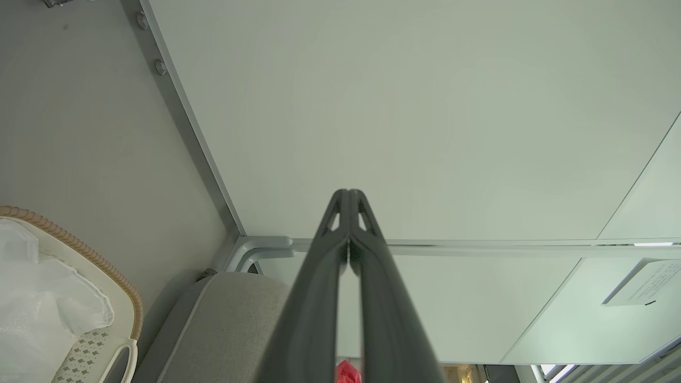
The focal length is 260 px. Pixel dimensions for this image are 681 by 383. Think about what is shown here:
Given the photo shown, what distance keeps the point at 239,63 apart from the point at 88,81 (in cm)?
27.5

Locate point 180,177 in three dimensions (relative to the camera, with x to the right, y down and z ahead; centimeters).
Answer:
(-43.2, -1.6, 69.6)

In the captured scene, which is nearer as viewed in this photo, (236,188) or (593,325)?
(236,188)

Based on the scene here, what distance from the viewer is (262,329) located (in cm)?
54.1

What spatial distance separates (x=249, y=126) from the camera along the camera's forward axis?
640 millimetres

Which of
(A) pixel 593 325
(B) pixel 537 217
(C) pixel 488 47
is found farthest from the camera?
(A) pixel 593 325

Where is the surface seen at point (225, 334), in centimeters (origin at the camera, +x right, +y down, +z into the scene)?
(-23.8, 31.3, 52.9)

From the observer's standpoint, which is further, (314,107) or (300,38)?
(314,107)

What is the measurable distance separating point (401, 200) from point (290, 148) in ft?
1.118

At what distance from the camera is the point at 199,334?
1.744ft

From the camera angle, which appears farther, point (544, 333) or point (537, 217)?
point (544, 333)

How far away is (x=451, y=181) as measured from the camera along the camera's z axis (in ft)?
2.235

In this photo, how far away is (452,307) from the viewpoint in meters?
1.035

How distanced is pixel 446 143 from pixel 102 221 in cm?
73.8

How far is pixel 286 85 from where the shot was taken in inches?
22.43

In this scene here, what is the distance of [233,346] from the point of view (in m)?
0.511

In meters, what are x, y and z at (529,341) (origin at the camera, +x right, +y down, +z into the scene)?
(0.868, 0.728, 1.156)

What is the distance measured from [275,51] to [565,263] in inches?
41.21

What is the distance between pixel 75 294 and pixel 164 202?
1.001 ft

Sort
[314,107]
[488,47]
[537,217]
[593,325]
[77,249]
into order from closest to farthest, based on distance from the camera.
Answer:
[77,249] → [488,47] → [314,107] → [537,217] → [593,325]

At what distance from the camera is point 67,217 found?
0.420 meters

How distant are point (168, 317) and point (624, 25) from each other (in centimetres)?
108.8

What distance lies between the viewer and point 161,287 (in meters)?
0.623
